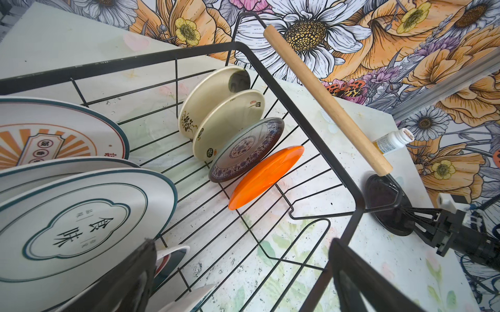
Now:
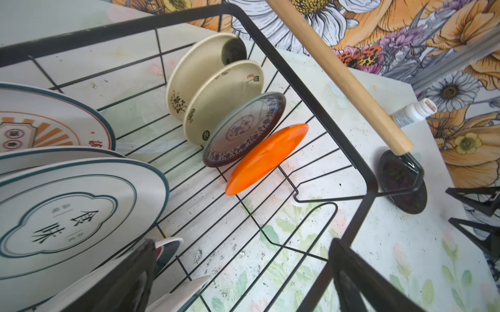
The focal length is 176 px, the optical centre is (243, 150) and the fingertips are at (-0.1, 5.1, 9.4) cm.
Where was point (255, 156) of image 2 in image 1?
[256, 174]
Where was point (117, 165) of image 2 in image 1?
[136, 175]
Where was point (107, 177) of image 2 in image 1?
[126, 186]
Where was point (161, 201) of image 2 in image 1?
[168, 211]
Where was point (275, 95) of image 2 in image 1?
[275, 120]
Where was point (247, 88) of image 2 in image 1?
[250, 112]
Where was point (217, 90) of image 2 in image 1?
[222, 113]
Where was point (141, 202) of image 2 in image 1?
[150, 212]
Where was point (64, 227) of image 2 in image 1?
[82, 232]
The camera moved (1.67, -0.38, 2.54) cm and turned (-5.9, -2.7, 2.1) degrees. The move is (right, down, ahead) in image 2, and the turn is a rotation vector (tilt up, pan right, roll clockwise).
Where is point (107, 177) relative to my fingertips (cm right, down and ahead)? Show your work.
In image 1: (126, 186)
Lens distortion: small
With the camera's turn undone = (126, 186) rotated by (5.9, 2.7, -2.1) degrees = (140, 171)
Disparity in x = 140 - 107 = 33 px
Pixels from centre = 140 - 243 = -103 px
Depth = (focal length * move right - pixels from centre * move ahead) / disparity = (176 * 1.67 - (-103) * 2.54) / 33 = (293.92 - (-261.62)) / 33 = 555.54 / 33 = 16.8 cm
Right of the camera = (x - centre x) * depth / focal length = (107 - 243) * 16.8 / 176 = -13.0 cm
Down from the camera = (y - centre y) * depth / focal length = (177 - 150) * 16.8 / 176 = 2.6 cm
Offset = (right, down, depth) - fingertips = (-13.0, 2.6, 16.8) - (-0.1, 5.1, 9.4) = (-12.9, -2.5, 7.4) cm
Would the fingertips close on that exact spot? no
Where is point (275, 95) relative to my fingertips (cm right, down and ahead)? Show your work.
In image 1: (275, 120)
Lens distortion: small
With the camera's turn undone = (275, 120) rotated by (5.9, 2.7, -2.1) degrees = (283, 99)
Disparity in x = 283 - 275 = 8 px, too small to triangulate
Depth by eye ~ 22.9 cm
Right of the camera ~ 4.1 cm
Down from the camera ~ -6.7 cm
Offset = (right, down, depth) - fingertips = (4.1, -6.7, 22.9) - (-0.1, 5.1, 9.4) = (4.2, -11.8, 13.5) cm
Would the fingertips close on that exact spot? no
